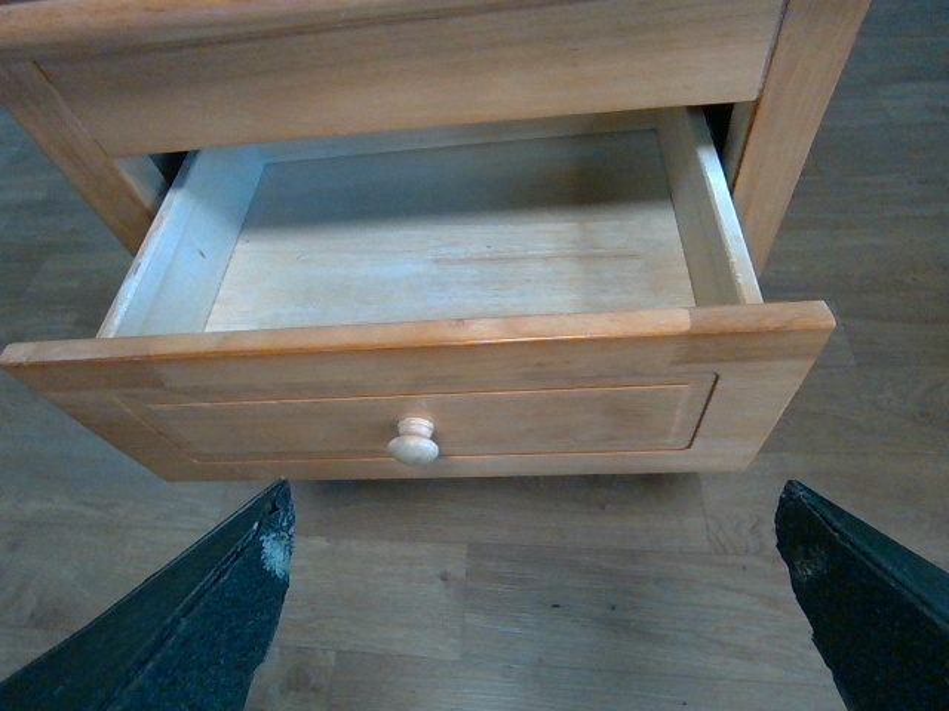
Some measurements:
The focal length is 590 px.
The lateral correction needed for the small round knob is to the left.
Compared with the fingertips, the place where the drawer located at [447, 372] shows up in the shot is higher.
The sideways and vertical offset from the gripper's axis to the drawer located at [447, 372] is 2.1 cm to the left and 6.6 cm down.
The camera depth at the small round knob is 29.9 cm.
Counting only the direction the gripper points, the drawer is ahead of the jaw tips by 15.0 cm.
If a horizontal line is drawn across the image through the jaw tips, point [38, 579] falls below it.
